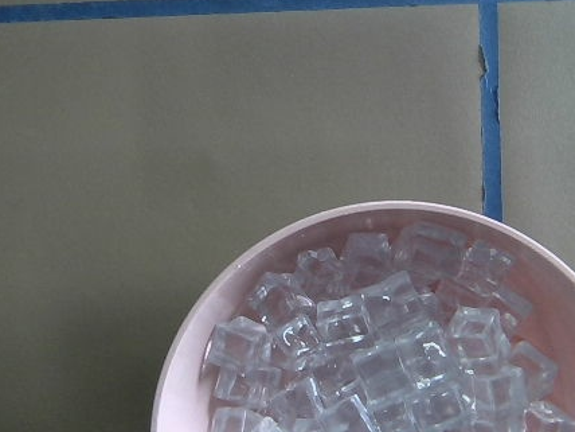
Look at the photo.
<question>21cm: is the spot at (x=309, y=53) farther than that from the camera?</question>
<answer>yes</answer>
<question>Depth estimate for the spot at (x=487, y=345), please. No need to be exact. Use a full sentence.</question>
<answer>Looking through the camera, the spot at (x=487, y=345) is about 29cm away.</answer>
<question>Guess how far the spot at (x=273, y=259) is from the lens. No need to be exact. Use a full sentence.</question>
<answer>Relative to the camera, the spot at (x=273, y=259) sits at a depth of 29cm.</answer>
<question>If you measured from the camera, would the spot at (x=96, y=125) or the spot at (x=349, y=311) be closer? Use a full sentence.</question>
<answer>Out of the spot at (x=96, y=125) and the spot at (x=349, y=311), closest to the camera is the spot at (x=349, y=311).</answer>
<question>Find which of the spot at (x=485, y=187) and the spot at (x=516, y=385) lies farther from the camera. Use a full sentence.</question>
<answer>Looking at the spot at (x=485, y=187) and the spot at (x=516, y=385), the one further back is the spot at (x=485, y=187).</answer>
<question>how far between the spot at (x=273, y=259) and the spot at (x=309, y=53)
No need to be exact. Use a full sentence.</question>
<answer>The straight-line distance between the spot at (x=273, y=259) and the spot at (x=309, y=53) is 13cm.</answer>
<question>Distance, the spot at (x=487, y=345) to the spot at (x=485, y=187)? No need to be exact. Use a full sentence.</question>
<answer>As the crow flies, the spot at (x=487, y=345) to the spot at (x=485, y=187) is 10cm.</answer>
